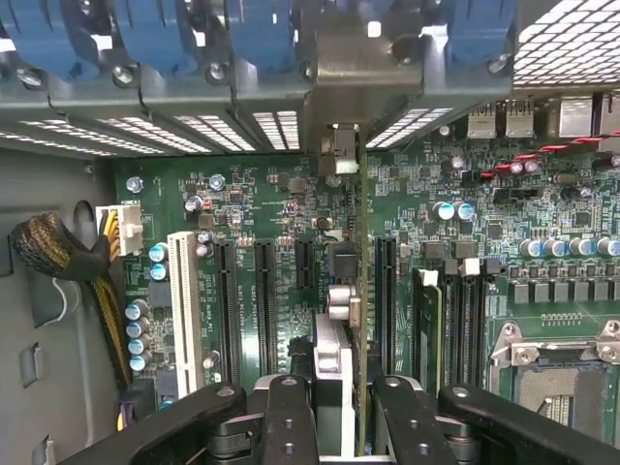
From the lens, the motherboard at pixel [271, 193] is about 19.3 cm away.
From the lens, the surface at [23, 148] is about 13.0 cm away.
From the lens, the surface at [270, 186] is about 19.3 cm away.
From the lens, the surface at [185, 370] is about 19.1 cm away.
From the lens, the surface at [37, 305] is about 14.5 cm away.
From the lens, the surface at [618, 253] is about 19.0 cm away.
